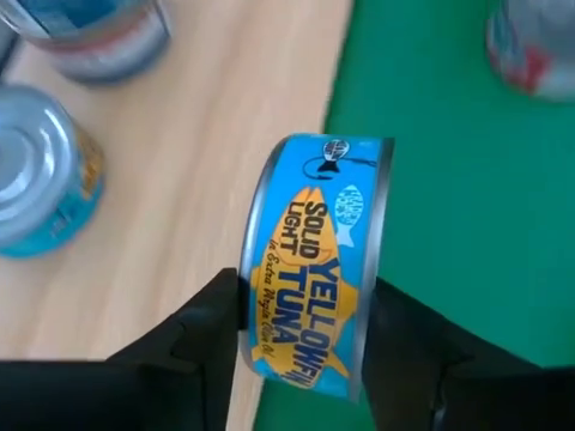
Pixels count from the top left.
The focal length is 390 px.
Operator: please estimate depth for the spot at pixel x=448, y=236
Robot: Roughly 24.3 cm from the viewpoint.
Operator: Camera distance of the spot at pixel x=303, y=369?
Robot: That's 9.8 cm.
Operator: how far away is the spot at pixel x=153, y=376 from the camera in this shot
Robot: I'd say 3.8 cm.
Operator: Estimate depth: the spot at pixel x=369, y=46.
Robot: Close to 28.4 cm.
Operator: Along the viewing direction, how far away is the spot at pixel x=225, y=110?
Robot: Roughly 21.5 cm.
